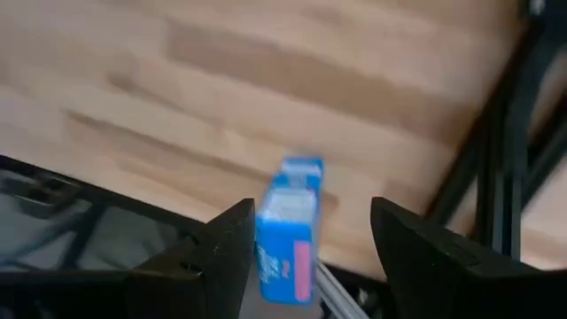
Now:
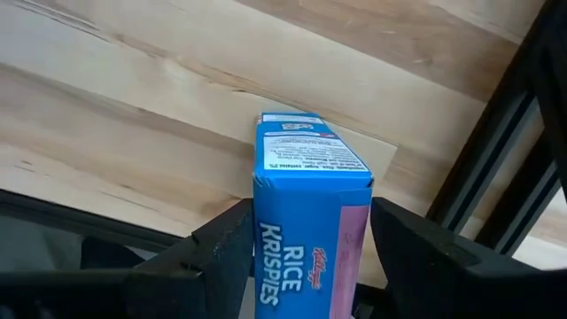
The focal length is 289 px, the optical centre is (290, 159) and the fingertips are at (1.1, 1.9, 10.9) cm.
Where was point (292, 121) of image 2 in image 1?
[296, 175]
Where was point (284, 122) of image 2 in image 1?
[291, 176]
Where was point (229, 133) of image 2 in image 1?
[264, 168]
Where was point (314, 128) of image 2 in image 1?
[306, 182]
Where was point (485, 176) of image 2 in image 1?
[458, 204]
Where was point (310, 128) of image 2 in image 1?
[304, 181]
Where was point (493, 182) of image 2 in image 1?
[465, 207]
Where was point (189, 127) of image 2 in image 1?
[239, 166]
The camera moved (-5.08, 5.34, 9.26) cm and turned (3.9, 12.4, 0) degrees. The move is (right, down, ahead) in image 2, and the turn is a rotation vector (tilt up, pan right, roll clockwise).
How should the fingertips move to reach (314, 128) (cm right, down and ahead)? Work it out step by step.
Same point in image 1: (306, 182)
Lens distortion: small
With the camera's turn undone = (306, 182) rotated by (-3.9, -12.4, 0) degrees = (243, 202)
Disparity in y = 202 - 128 = 74 px
Pixels from centre = 202 - 159 = 43 px
Depth = (focal length * move down - pixels from centre * move ahead) / disparity = (289 * 5.34 - 43 * 9.26) / 74 = (1543.26 - 398.18) / 74 = 1145.08 / 74 = 15.5 cm
Right of the camera = (x - centre x) * depth / focal length = (314 - 290) * 15.5 / 289 = 1.3 cm
Down from the camera = (y - centre y) * depth / focal length = (128 - 159) * 15.5 / 289 = -1.7 cm
From the fingertips = (right, down, depth) - fingertips = (1.3, -1.7, 15.5) - (1.1, 1.9, 10.9) = (0.2, -3.6, 4.6) cm
If I closed now, would that point be between the fingertips? no
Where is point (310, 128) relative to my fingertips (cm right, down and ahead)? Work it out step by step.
Same point in image 1: (304, 181)
Lens distortion: small
With the camera's turn undone = (304, 181) rotated by (-3.9, -12.4, 0) degrees = (241, 201)
Disparity in y = 201 - 128 = 73 px
Pixels from centre = 201 - 159 = 42 px
Depth = (focal length * move down - pixels from centre * move ahead) / disparity = (289 * 5.34 - 42 * 9.26) / 73 = (1543.26 - 388.92) / 73 = 1154.34 / 73 = 15.8 cm
Right of the camera = (x - centre x) * depth / focal length = (310 - 290) * 15.8 / 289 = 1.1 cm
Down from the camera = (y - centre y) * depth / focal length = (128 - 159) * 15.8 / 289 = -1.7 cm
From the fingertips = (right, down, depth) - fingertips = (1.1, -1.7, 15.8) - (1.1, 1.9, 10.9) = (0.0, -3.6, 4.9) cm
If I closed now, would that point be between the fingertips? no
